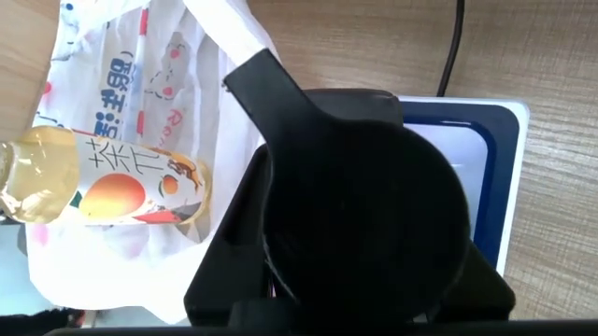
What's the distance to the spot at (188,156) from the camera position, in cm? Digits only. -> 30.6
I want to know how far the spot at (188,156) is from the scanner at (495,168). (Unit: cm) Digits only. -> 25.9
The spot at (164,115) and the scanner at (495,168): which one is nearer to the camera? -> scanner at (495,168)
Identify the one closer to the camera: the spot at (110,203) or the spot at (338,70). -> spot at (110,203)
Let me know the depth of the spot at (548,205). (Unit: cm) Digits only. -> 18.2
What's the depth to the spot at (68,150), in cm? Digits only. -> 20.5
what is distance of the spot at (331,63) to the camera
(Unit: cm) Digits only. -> 27.2
